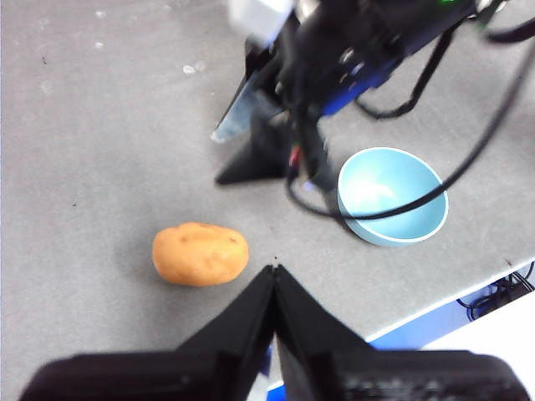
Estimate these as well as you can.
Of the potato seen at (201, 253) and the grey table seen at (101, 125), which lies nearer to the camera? potato
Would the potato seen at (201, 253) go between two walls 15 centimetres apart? yes
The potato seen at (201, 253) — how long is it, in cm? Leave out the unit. 9.1
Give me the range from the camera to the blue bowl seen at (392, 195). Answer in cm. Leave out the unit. 46.1
